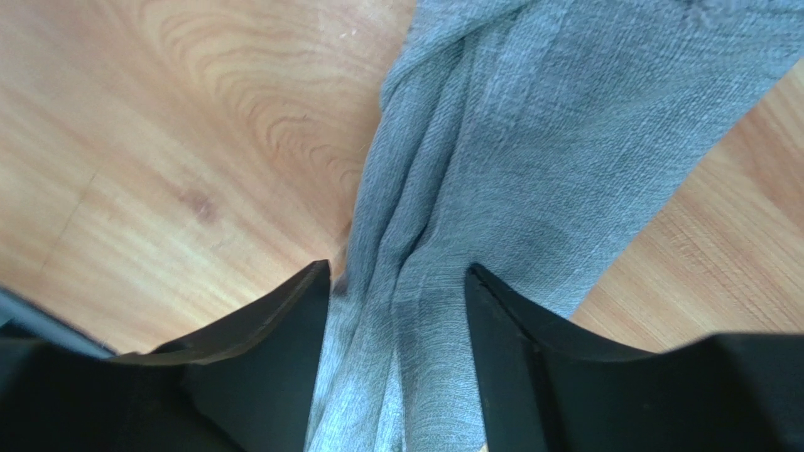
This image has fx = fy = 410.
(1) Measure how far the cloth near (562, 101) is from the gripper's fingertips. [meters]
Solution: It's 0.079 m.
